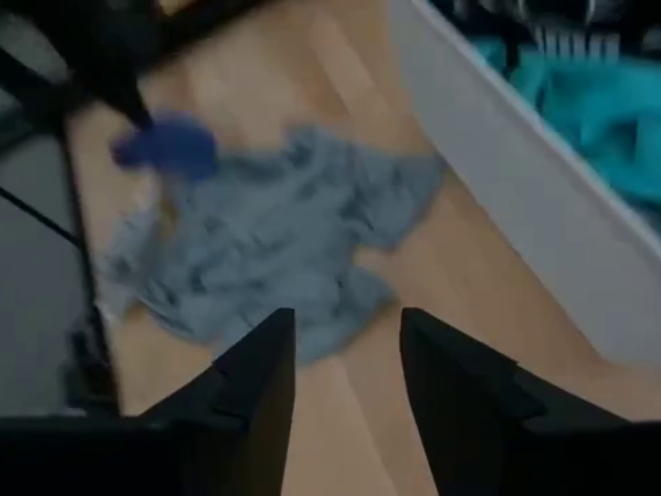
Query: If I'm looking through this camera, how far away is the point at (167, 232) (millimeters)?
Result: approximately 534 mm
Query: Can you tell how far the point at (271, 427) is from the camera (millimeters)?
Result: approximately 73 mm
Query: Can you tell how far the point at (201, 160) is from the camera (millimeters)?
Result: approximately 546 mm
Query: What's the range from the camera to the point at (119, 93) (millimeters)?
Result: approximately 453 mm
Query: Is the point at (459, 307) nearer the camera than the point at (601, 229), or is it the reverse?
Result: the point at (601, 229)
